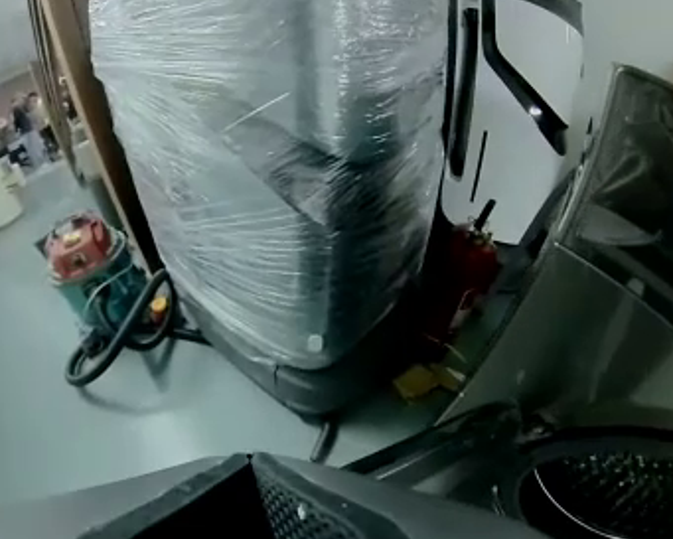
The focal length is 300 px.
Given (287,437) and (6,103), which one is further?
(6,103)

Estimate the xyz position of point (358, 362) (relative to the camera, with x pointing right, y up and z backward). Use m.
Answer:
(0.056, -0.212, -0.683)

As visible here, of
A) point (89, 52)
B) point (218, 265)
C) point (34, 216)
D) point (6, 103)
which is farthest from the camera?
point (6, 103)

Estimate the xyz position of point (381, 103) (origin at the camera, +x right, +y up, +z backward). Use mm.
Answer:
(67, 217, -388)

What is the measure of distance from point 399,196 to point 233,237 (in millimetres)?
289

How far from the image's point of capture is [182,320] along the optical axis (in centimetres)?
96.0

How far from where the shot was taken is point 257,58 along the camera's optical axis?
325 millimetres

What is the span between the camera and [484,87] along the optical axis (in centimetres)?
83.3

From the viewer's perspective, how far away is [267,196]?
421 millimetres

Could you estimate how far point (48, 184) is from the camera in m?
2.332

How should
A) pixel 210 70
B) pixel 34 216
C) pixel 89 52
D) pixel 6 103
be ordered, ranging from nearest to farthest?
pixel 210 70, pixel 89 52, pixel 34 216, pixel 6 103

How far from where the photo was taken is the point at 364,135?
15.60 inches

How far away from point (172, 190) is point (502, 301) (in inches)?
41.28

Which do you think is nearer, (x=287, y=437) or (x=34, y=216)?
(x=287, y=437)

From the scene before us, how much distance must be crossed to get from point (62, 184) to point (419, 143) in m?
3.527

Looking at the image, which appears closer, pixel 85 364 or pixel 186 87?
pixel 186 87

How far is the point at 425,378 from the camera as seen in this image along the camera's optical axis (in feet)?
2.831

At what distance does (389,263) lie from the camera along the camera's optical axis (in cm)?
59.1

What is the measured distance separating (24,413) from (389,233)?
4.242 feet

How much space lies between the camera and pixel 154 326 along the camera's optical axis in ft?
2.953

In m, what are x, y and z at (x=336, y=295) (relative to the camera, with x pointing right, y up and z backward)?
(0.001, -0.044, -0.519)

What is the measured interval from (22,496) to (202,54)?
1223mm

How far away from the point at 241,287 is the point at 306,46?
41.1 centimetres
